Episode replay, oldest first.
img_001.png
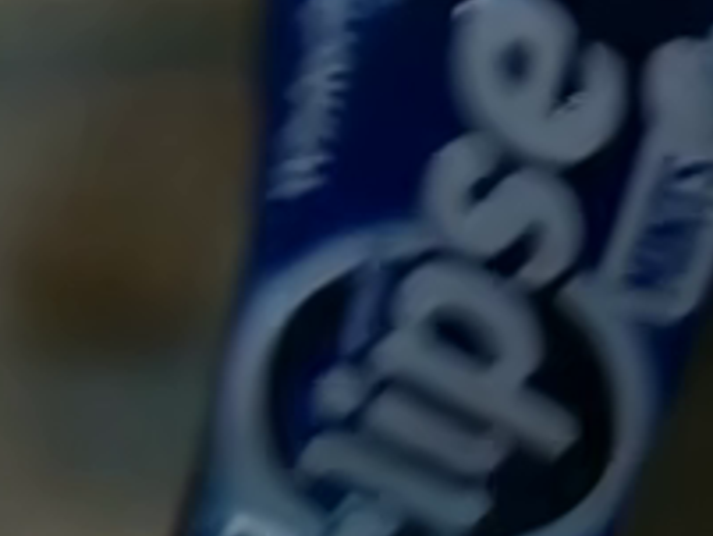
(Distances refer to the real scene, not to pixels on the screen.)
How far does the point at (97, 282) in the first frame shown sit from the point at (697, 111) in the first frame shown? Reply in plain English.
61 mm
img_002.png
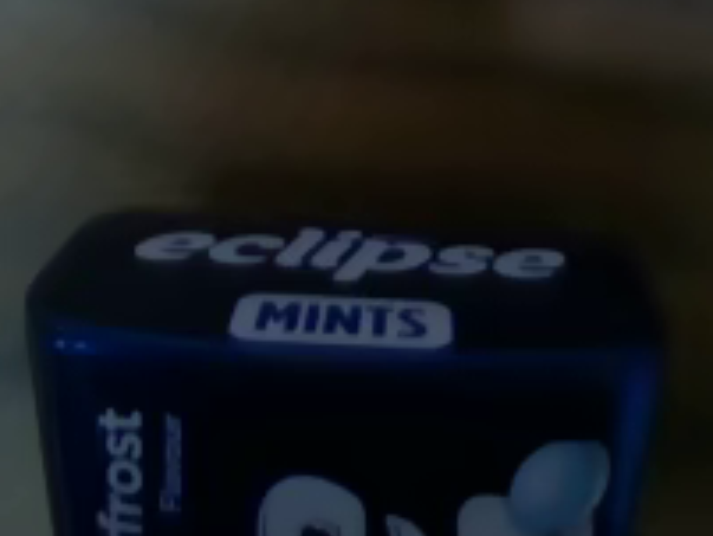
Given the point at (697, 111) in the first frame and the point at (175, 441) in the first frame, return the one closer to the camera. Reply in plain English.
The point at (697, 111) in the first frame is closer to the camera.
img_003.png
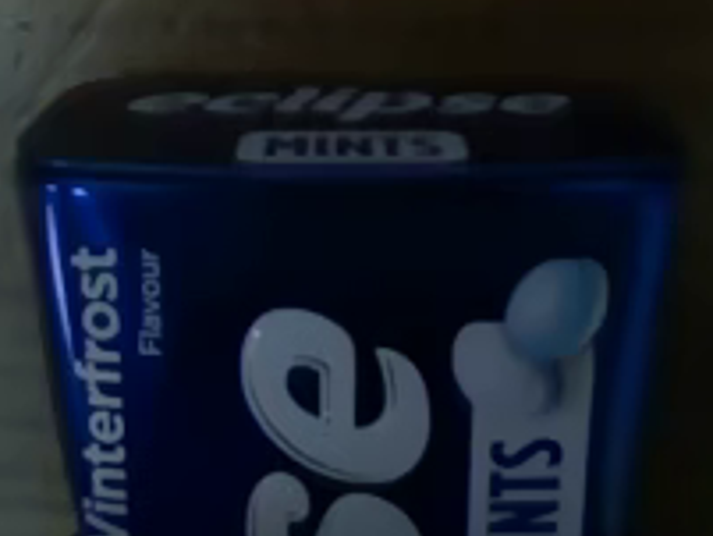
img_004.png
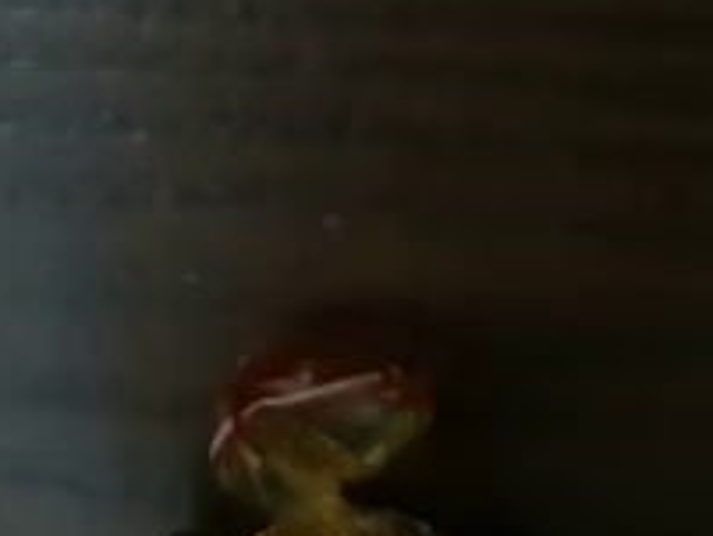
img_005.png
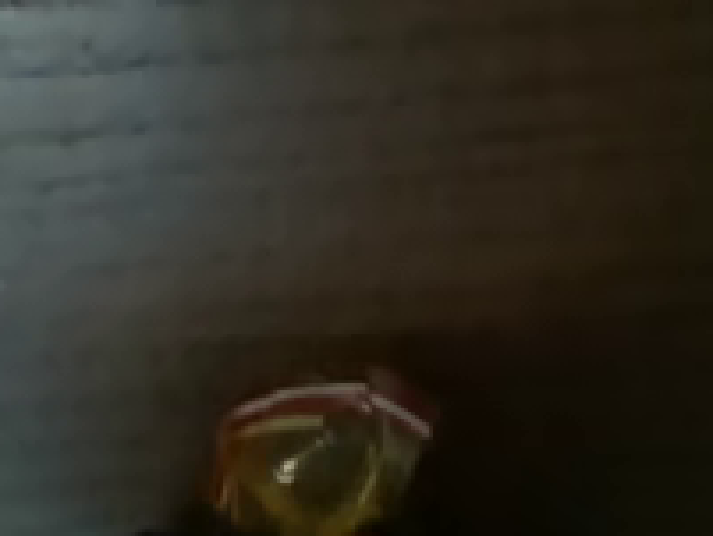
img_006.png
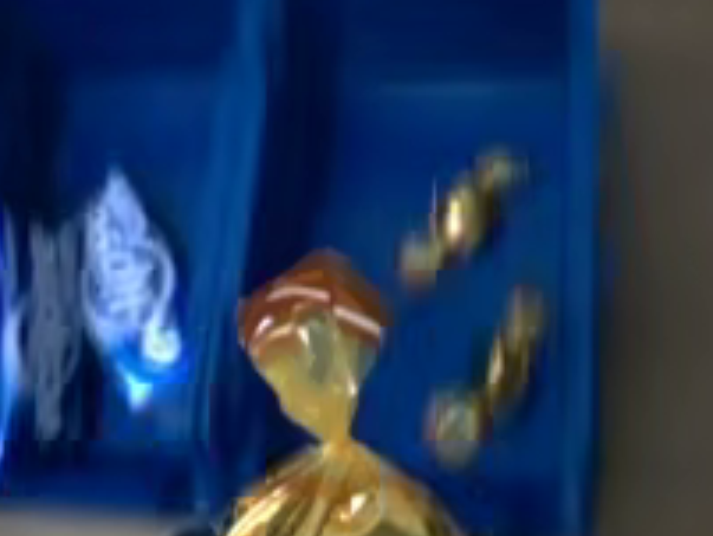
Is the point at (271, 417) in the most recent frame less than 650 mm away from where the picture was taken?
Yes
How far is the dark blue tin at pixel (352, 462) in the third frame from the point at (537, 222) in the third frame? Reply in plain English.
Close to 17 mm.
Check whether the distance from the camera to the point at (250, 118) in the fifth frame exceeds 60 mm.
Yes
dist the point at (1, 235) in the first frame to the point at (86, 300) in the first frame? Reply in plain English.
Roughly 10 mm in a straight line.
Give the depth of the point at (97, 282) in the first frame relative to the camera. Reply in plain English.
Maybe 113 mm.
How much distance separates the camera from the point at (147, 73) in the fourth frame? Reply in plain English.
The depth is 83 mm.
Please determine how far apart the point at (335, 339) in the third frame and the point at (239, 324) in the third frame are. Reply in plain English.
Close to 5 mm.
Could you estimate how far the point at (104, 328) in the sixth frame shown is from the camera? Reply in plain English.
Estimated at 367 mm.
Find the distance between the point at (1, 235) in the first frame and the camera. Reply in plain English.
Approximately 112 mm.
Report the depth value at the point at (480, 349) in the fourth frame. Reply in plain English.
Somewhere near 90 mm.
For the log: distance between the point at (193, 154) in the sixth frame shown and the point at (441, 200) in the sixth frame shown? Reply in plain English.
My estimate is 90 mm.
